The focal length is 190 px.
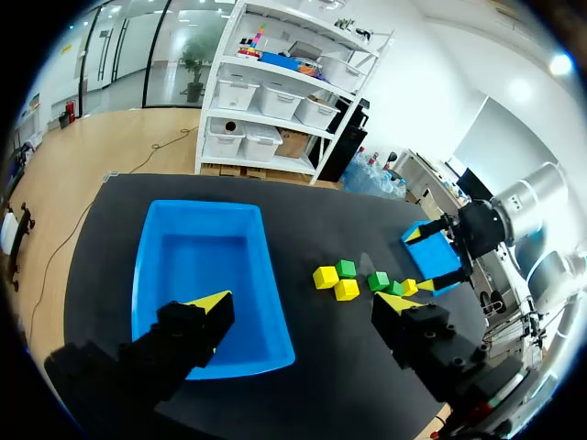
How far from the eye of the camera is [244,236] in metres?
0.328

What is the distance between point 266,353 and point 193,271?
0.158m

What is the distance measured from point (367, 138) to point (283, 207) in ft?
7.364

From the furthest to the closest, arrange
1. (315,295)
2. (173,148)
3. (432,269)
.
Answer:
(173,148) > (432,269) > (315,295)

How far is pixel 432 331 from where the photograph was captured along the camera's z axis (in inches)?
2.22

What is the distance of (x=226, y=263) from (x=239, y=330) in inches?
4.23

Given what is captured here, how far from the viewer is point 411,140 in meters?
2.349

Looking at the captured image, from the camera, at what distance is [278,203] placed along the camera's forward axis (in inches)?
16.83

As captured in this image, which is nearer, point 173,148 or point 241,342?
point 241,342

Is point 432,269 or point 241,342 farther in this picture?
point 432,269

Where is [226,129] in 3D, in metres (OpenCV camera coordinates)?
(-0.548, -0.678, 1.191)

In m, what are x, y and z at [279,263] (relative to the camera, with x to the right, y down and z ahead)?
(-0.040, 0.068, 0.329)

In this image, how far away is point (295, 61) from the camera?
39.27 inches

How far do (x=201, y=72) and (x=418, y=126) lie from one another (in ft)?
9.899

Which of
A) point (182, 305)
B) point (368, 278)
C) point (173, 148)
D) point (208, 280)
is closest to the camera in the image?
point (182, 305)

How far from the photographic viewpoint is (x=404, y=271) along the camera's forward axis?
454 millimetres

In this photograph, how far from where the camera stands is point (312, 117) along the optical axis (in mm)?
1344

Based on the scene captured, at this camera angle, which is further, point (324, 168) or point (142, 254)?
point (324, 168)

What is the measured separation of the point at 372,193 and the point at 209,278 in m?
1.777

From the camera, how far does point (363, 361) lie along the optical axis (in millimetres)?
254

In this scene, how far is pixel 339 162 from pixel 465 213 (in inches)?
69.46

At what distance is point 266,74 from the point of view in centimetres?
128.5

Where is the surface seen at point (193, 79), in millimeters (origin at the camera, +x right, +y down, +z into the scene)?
(-1356, -1799, 1595)
